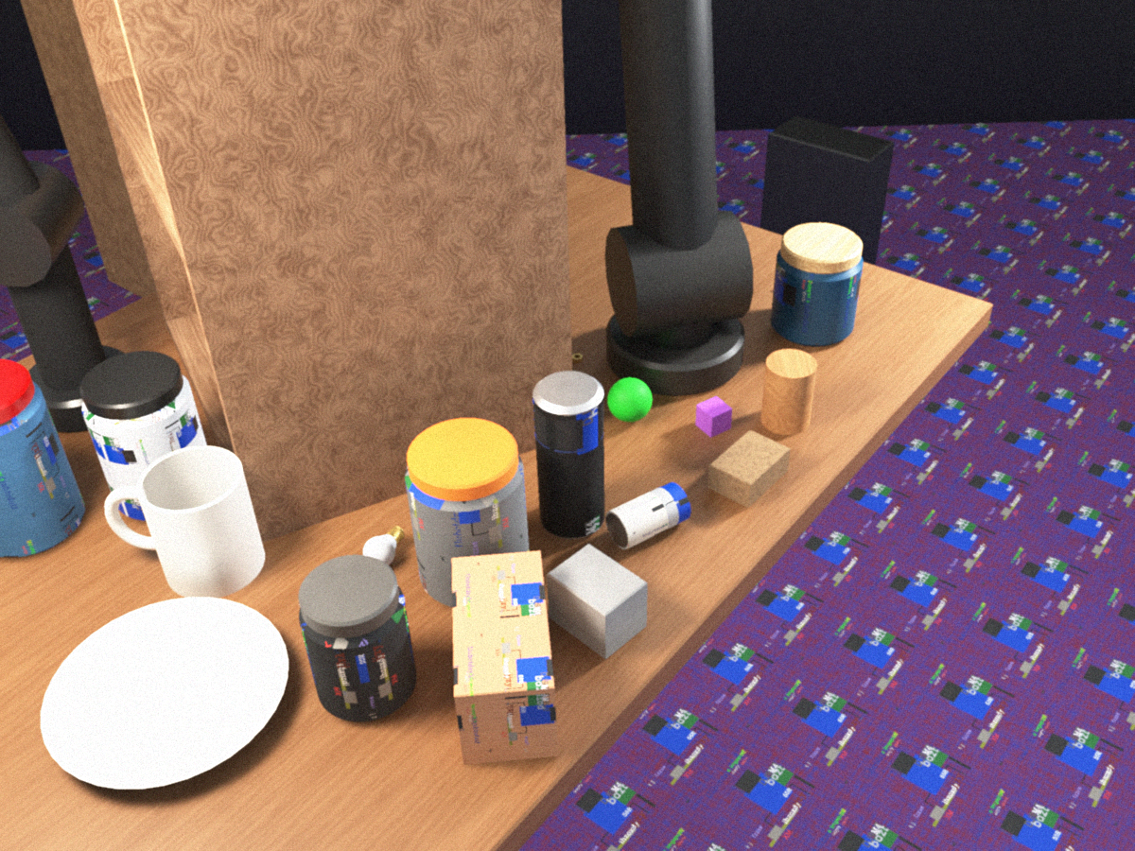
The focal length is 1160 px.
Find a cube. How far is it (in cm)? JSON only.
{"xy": [713, 416], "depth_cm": 101.8}
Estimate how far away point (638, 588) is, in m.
0.825
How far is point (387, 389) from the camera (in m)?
0.913
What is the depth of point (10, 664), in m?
0.847
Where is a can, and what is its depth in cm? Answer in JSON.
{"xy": [569, 454], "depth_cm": 87.3}
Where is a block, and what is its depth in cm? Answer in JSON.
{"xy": [597, 600], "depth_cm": 81.6}
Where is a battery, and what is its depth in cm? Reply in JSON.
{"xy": [648, 515], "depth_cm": 91.1}
